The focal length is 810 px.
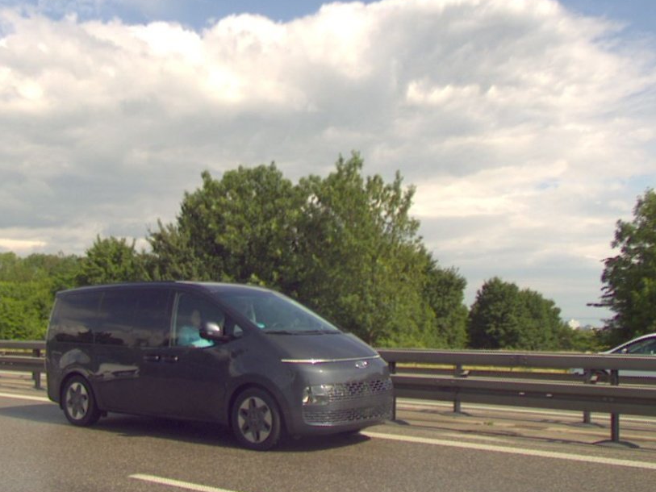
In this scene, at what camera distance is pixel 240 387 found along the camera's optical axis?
29.1 feet

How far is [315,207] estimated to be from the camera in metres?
48.7

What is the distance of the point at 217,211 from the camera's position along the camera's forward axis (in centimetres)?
4903

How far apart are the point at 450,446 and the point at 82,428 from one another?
4895 millimetres

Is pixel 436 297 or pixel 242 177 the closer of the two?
pixel 242 177

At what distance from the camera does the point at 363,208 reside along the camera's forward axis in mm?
42594

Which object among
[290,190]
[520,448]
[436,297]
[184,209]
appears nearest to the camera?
[520,448]

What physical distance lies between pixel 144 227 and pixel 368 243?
698 inches

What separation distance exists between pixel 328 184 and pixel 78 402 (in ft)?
122

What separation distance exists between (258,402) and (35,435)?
317 cm

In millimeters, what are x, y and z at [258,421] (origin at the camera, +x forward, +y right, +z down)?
(8858, -780, 1895)

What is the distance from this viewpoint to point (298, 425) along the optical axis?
29.5 ft

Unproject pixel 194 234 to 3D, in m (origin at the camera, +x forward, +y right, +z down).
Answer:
(51.24, -8.65, -0.75)

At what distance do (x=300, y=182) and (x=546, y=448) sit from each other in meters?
38.5

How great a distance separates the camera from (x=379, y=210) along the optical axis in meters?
42.9

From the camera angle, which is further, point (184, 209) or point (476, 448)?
point (184, 209)

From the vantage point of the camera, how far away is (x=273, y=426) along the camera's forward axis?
8792mm

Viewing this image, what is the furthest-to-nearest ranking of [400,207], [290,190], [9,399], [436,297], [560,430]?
[436,297] → [290,190] → [400,207] → [9,399] → [560,430]

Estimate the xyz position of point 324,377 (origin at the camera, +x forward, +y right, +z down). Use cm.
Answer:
(923, -5, 147)

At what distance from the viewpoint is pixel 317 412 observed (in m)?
9.50

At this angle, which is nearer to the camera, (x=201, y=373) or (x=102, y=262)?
(x=201, y=373)

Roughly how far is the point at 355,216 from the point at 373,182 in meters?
4.60

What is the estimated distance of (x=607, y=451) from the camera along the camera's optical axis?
358 inches
